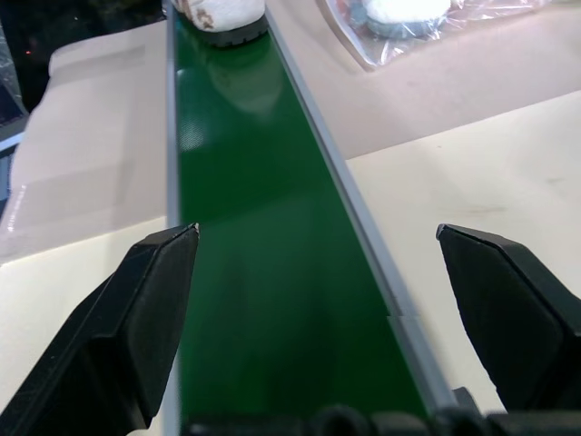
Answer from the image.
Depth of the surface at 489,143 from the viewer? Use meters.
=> 0.254
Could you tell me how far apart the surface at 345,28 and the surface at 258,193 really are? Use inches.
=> 11.2
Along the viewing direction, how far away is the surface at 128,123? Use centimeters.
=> 34.5
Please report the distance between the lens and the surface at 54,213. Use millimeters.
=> 286
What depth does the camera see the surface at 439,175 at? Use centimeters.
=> 24.2
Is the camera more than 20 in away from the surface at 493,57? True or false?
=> False.
